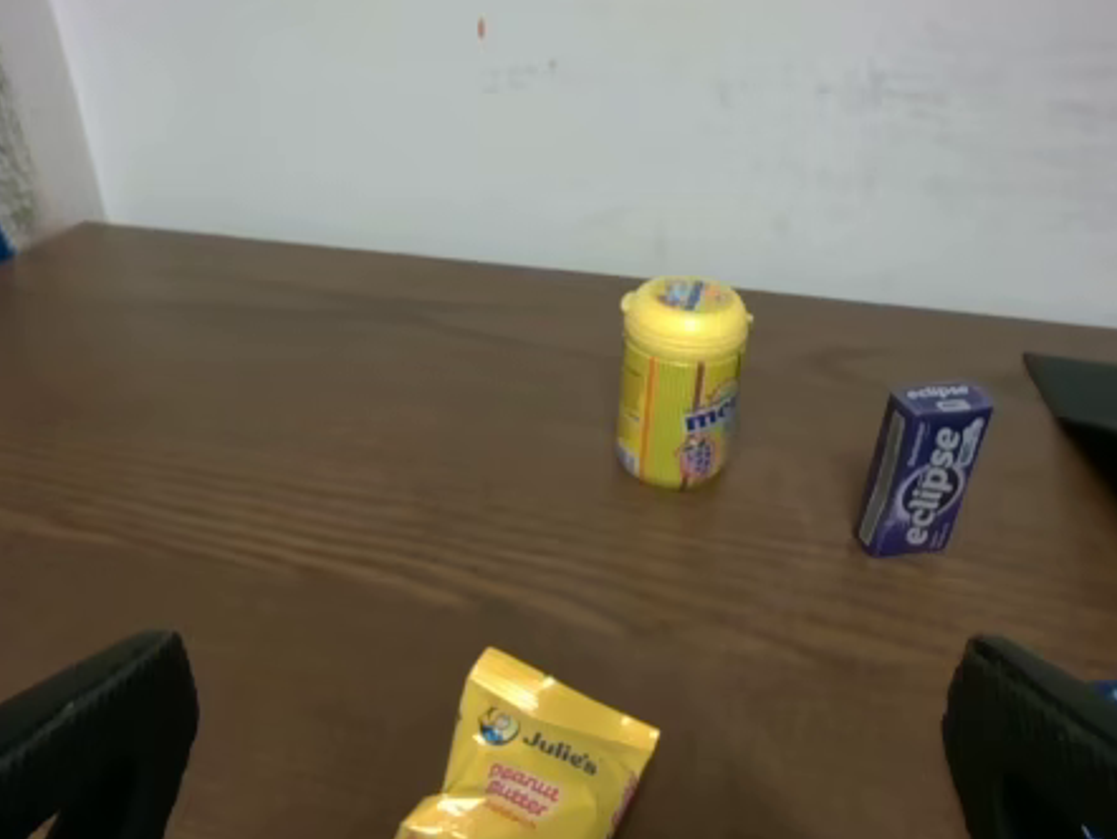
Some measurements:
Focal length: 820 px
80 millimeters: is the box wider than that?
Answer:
no
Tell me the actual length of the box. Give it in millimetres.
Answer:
79
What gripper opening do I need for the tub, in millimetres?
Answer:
54
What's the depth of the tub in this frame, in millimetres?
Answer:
361
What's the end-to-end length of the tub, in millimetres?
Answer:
99
